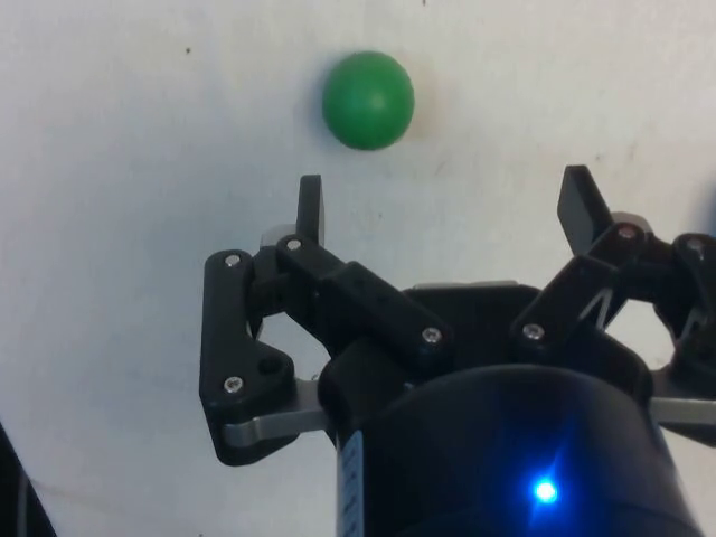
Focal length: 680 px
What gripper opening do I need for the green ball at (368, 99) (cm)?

about 4.2 cm

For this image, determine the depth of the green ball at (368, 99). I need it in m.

about 0.299 m

